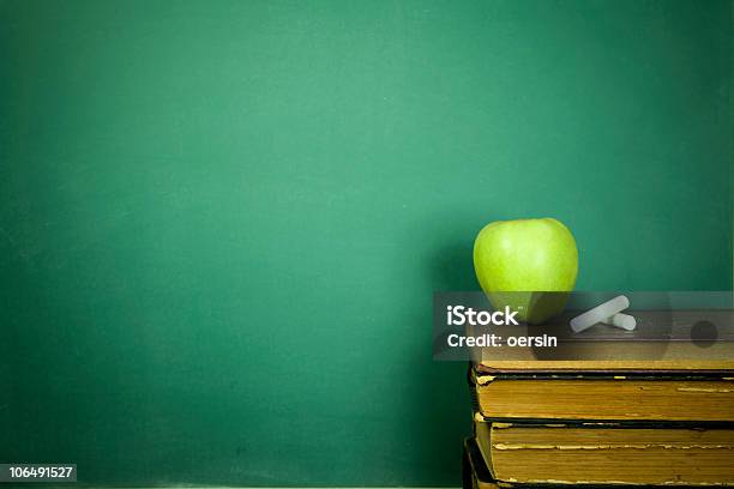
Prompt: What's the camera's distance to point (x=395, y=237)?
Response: Maybe 85.0 cm.

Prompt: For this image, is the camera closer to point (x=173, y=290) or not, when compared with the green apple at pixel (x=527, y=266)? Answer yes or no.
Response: No.

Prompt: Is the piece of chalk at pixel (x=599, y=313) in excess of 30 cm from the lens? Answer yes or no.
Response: Yes.

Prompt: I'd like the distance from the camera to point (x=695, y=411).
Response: The depth is 60.0 cm.

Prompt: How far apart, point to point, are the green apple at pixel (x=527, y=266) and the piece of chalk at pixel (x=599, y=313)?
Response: Straight line: 7.5 cm.

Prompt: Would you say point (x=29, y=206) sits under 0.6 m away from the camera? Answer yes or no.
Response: No.

